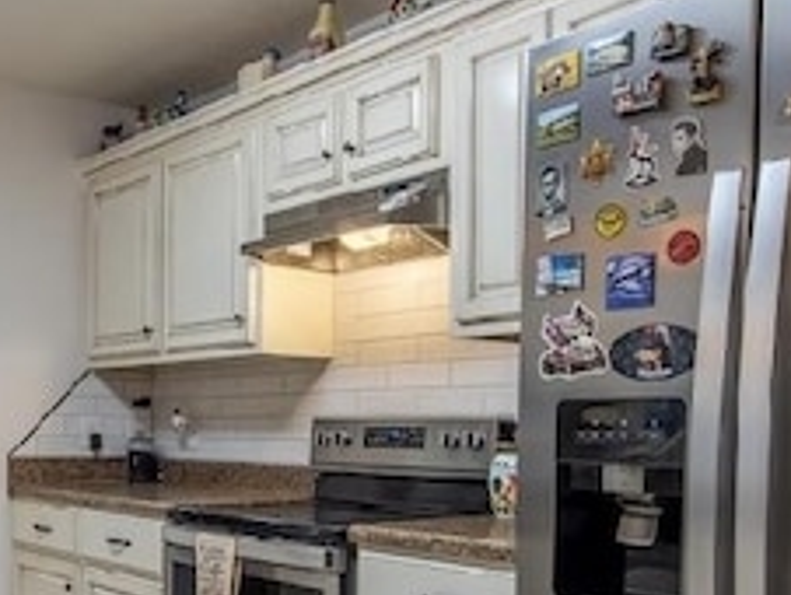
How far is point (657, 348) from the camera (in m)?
1.59
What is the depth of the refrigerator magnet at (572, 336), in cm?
170.9
